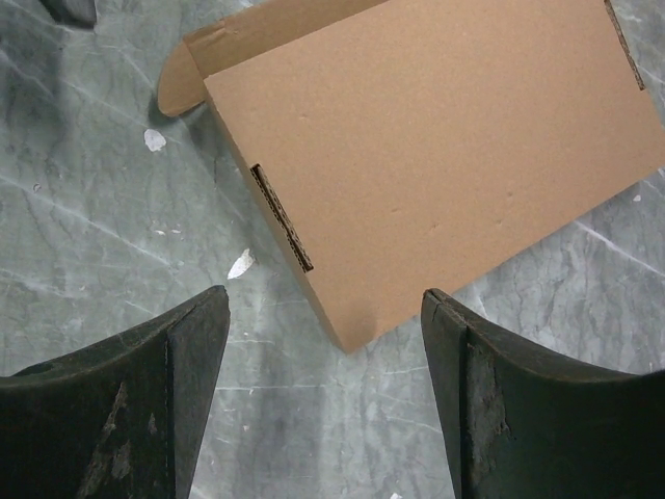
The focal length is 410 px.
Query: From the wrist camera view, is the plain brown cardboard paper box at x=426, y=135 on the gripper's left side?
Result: No
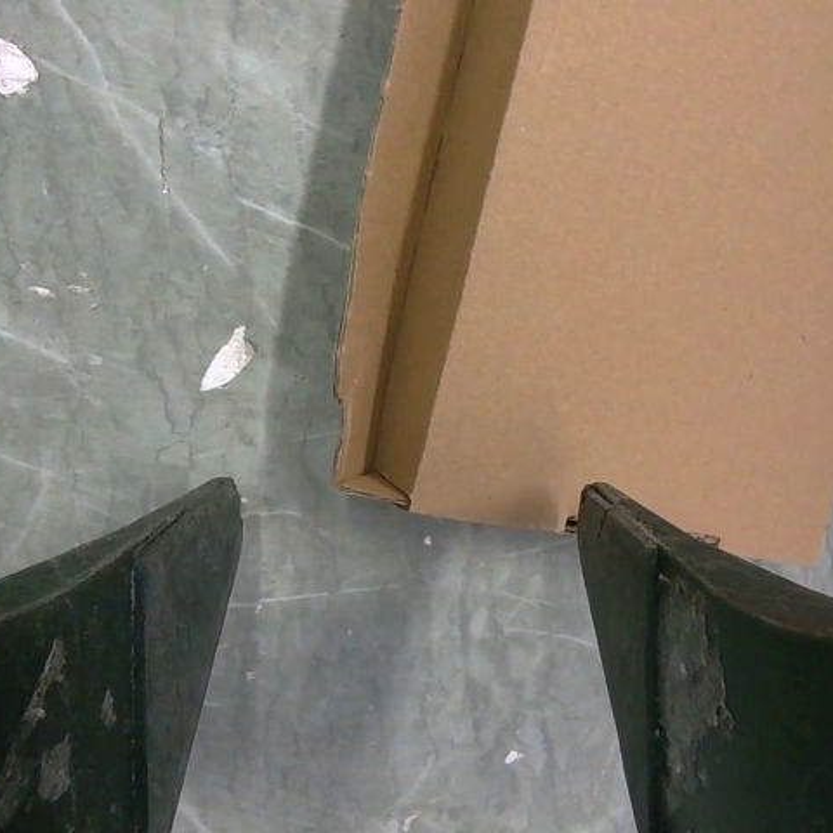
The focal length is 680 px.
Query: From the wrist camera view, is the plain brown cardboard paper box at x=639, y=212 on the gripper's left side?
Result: No
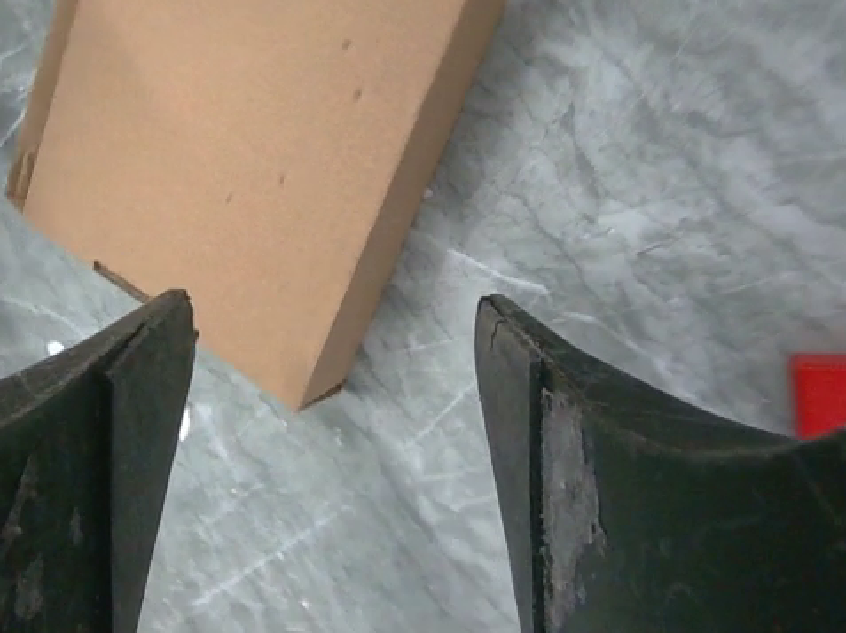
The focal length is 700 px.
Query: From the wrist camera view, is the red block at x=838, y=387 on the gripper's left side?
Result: No
